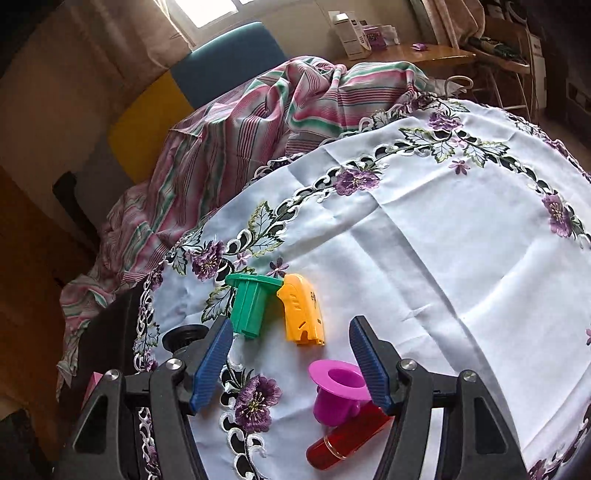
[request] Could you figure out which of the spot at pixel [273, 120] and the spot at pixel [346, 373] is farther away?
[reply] Farther: the spot at pixel [273, 120]
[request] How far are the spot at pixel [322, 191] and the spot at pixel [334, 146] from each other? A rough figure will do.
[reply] About 0.09m.
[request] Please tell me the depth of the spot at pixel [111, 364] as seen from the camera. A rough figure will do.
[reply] 0.32m, roughly.
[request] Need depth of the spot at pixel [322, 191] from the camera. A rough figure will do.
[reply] The spot at pixel [322, 191] sits about 0.29m away.
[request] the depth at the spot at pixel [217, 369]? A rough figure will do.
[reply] Roughly 0.09m from the viewpoint.
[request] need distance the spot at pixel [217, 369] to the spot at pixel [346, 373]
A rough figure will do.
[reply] Around 0.10m, point to point.
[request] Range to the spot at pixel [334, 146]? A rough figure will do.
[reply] I'd estimate 0.32m.
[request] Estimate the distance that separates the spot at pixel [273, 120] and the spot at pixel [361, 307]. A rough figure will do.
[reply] roughly 0.37m
